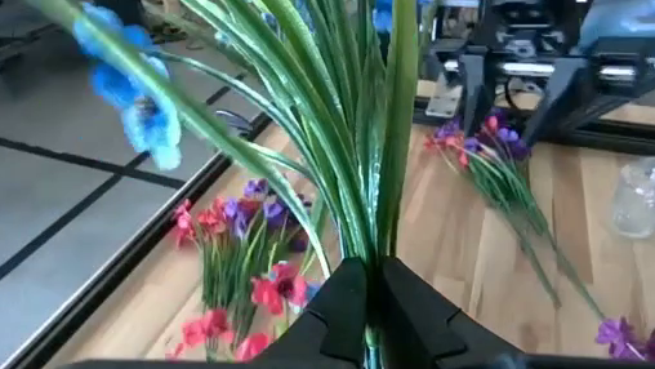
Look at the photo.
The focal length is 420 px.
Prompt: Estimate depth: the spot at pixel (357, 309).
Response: I'd say 2.9 inches.

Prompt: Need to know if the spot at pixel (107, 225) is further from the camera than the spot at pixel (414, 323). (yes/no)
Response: yes

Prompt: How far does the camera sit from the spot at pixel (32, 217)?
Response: 77.6 inches.

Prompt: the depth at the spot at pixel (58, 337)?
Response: The spot at pixel (58, 337) sits about 17.7 inches away.

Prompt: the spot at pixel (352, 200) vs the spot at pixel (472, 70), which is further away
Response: It's the spot at pixel (472, 70).

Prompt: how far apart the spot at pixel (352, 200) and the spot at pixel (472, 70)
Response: 13.4 inches or so.

